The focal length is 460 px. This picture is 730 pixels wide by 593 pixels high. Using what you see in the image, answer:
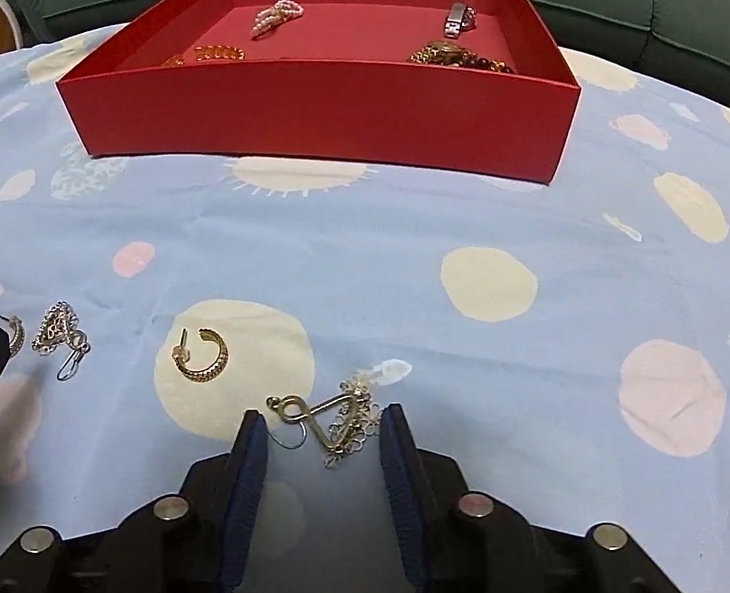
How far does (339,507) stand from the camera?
113 millimetres

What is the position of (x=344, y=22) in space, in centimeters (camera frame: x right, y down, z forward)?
(-1.2, -21.2, 30.9)

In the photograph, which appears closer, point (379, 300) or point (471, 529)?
point (471, 529)

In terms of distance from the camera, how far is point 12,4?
761mm

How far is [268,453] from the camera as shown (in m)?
0.120

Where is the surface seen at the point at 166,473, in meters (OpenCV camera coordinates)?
(-0.057, 0.052, 0.117)

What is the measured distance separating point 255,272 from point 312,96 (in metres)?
0.076

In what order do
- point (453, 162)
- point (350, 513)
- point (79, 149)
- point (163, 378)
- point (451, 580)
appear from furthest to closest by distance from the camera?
point (79, 149) → point (453, 162) → point (163, 378) → point (350, 513) → point (451, 580)

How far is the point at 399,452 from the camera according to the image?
101mm

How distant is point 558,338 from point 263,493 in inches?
4.14

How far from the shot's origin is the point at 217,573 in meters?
0.061

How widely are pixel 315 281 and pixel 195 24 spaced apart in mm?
267

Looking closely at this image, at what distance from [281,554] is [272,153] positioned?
0.542 ft

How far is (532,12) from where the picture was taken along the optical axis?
214 millimetres

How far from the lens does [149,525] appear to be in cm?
6.6

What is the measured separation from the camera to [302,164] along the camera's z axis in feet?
0.647

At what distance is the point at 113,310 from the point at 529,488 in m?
0.153

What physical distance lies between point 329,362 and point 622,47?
2.836ft

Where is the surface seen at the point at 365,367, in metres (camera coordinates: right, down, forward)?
(0.000, 0.022, 0.138)

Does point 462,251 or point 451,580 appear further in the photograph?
point 462,251

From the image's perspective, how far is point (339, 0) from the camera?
335 millimetres

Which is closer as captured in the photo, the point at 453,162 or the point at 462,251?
the point at 462,251

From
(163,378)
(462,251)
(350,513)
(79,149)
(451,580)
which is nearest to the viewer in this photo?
(451,580)
